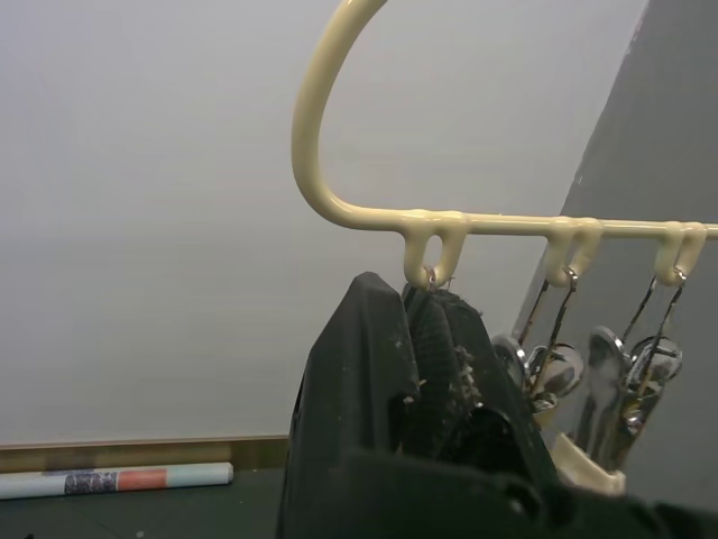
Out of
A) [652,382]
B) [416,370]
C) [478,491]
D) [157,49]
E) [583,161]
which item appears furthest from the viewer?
[583,161]

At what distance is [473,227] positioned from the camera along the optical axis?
0.107 m

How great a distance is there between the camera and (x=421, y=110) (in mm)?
662

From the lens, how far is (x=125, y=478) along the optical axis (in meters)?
0.770

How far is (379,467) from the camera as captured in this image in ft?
0.165

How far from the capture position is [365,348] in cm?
6.8

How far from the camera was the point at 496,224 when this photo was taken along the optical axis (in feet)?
0.363

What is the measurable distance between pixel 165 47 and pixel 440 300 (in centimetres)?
59.1

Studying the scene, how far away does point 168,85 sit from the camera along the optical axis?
560 millimetres

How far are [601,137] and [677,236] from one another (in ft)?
2.339

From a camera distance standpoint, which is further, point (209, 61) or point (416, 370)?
point (209, 61)

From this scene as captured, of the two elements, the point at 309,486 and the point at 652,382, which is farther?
the point at 652,382

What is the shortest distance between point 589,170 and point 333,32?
817 mm

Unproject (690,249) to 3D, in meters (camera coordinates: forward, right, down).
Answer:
(0.145, 0.111, -0.007)

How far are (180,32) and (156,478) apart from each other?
72.5 centimetres

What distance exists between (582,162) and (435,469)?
0.857 meters

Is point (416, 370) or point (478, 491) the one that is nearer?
point (478, 491)

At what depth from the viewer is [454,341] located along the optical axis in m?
0.074

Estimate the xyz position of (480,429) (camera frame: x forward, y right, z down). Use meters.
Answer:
(0.064, 0.018, 0.023)

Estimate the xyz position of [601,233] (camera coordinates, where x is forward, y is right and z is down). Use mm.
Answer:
(126, 70, -11)

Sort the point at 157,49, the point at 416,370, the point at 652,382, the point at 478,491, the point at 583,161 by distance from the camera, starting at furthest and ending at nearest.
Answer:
the point at 583,161
the point at 157,49
the point at 652,382
the point at 416,370
the point at 478,491

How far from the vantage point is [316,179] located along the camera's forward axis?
0.300 ft

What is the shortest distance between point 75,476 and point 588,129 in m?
1.060
